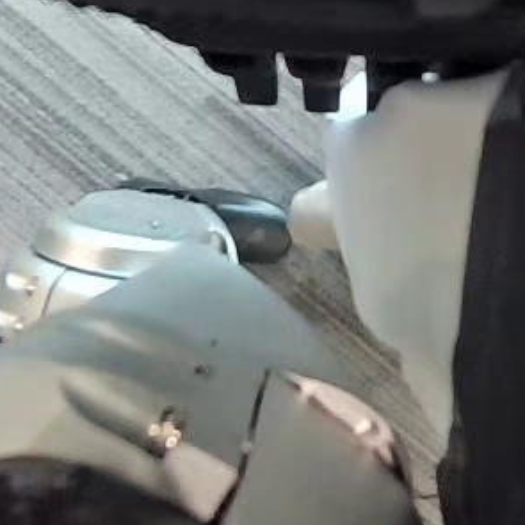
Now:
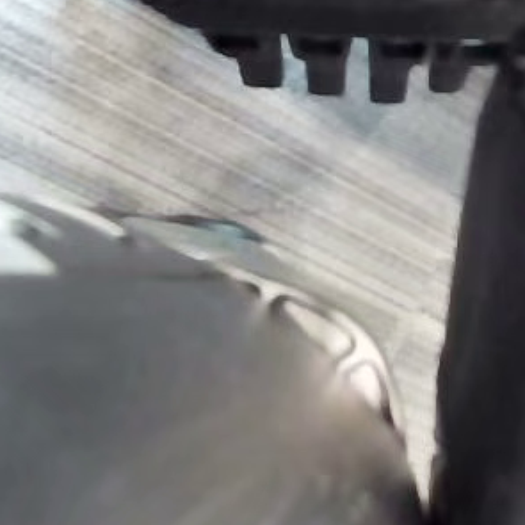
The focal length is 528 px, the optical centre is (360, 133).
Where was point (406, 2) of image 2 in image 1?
on the gripper
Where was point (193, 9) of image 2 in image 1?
on the gripper
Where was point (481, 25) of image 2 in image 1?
on the gripper
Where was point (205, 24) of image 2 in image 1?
on the gripper
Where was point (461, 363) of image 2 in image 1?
on the gripper
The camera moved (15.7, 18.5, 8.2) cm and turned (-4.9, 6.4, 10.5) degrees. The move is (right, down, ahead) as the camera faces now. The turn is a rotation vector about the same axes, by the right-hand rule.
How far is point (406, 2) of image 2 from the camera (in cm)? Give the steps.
In image 1: it moves with the camera, so can't triangulate
Estimated depth ≈ 6.4 cm
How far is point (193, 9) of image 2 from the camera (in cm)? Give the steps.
In image 1: it moves with the camera, so can't triangulate
Estimated depth ≈ 7.2 cm
